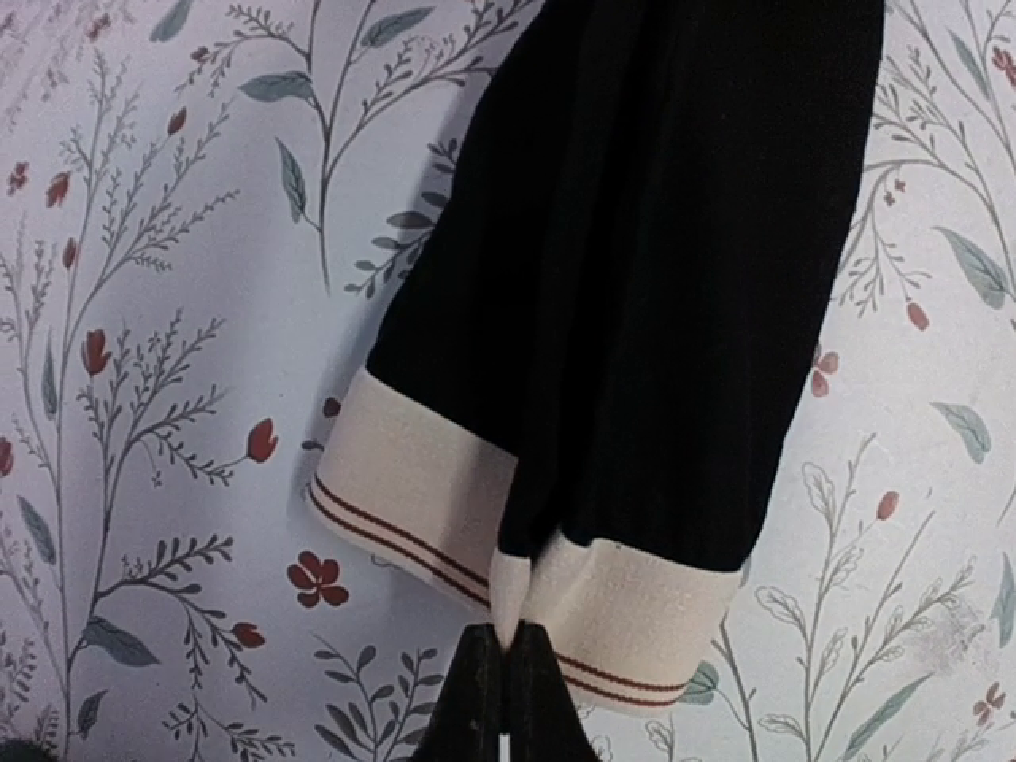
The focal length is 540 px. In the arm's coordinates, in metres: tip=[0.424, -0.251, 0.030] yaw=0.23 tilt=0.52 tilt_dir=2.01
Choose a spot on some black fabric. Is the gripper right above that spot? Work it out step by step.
Black fabric: pixel (608, 310)
Going straight down, the gripper lands at: (519, 597)
Error right in the picture ≈ 0.019 m
Error up in the picture ≈ 0.065 m
Picture right, in the arm's axes = (cos(yaw), sin(yaw)) = (cos(0.23), sin(0.23)) = (0.974, 0.228)
Picture up, in the arm's axes = (-sin(yaw), cos(yaw)) = (-0.228, 0.974)
Move = error right × picture right + error up × picture up = 0.019 × (0.974, 0.228) + 0.065 × (-0.228, 0.974) = (0.004, 0.068) m
Goal = tip + move = (0.424, -0.251) + (0.004, 0.068) = (0.428, -0.183) m
Length of the move = √(0.004² + 0.068²) = 0.068 m
Lined up (within 0.02 m)? 0.068 ≥ 0.02, so no
